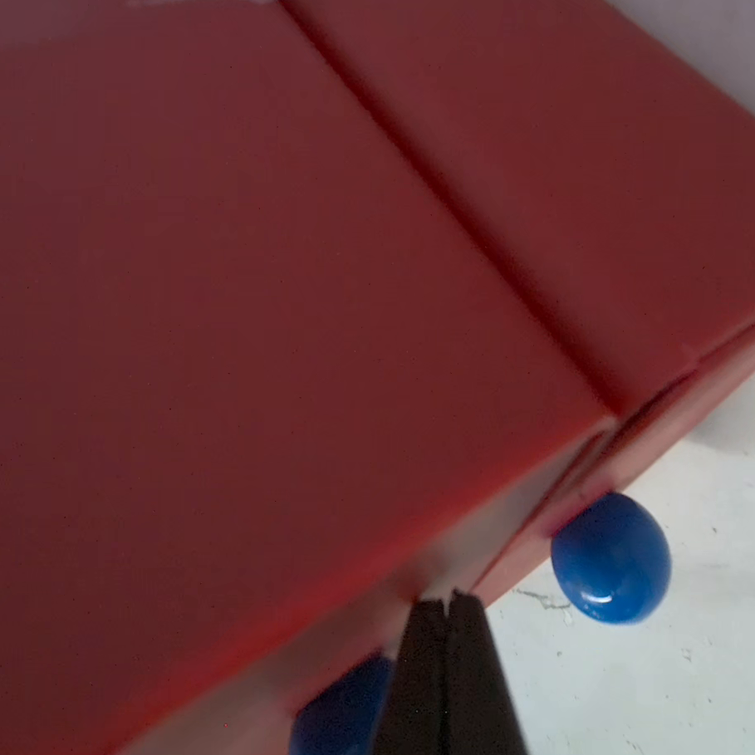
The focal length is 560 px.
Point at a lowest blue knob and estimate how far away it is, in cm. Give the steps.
Location: (608, 548)
Edges: (570, 600), (659, 527)
Span in the image = √((659 − 570)² + (600 − 527)²) = 115 px
Actual span ≈ 2.8 cm
Distance = focal length × actual span ÷ span in the image = 560 × 2.8 ÷ 115 = 13.6 cm
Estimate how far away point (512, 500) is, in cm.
7.4
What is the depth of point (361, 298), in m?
0.07
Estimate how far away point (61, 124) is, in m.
0.08
